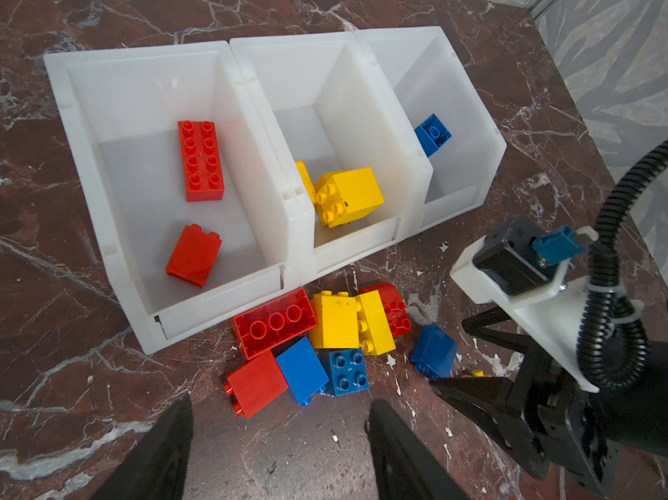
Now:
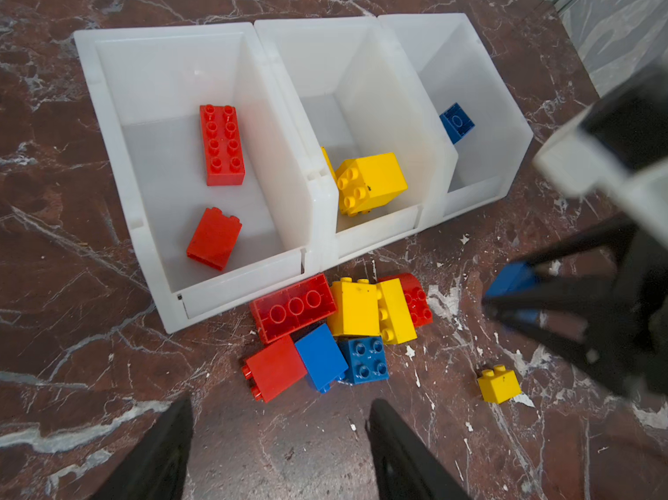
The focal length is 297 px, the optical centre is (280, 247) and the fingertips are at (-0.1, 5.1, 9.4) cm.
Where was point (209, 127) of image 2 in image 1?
[187, 144]
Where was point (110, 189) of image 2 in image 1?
[87, 208]
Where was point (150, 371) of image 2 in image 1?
[130, 392]
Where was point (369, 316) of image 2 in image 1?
[348, 329]
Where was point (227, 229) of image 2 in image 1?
[206, 246]
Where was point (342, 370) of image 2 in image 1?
[323, 382]
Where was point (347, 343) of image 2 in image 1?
[328, 356]
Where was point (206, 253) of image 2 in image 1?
[185, 272]
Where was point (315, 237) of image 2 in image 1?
[293, 254]
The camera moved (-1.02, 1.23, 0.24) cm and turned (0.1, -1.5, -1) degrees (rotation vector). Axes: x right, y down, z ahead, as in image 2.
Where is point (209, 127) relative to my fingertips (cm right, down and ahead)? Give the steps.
Match in image 1: (187, 144)
Lens distortion: small, but non-square pixels can throw off triangulation
Depth ≈ 25.4 cm
Right of the camera ≈ -6.1 cm
Down from the camera ≈ -9.6 cm
Offset = (right, down, depth) − fingertips = (-6.1, -9.6, 25.4) − (-0.1, 5.1, 9.4) = (-6.0, -14.7, 16.0) cm
Between the fingers? no
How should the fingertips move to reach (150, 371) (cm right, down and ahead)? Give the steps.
Match in image 1: (130, 392)
Lens distortion: small, but non-square pixels can throw off triangulation
Depth ≈ 21.3 cm
Right of the camera ≈ -9.4 cm
Down from the camera ≈ 8.4 cm
Offset = (right, down, depth) − fingertips = (-9.4, 8.4, 21.3) − (-0.1, 5.1, 9.4) = (-9.3, 3.3, 11.9) cm
Between the fingers? no
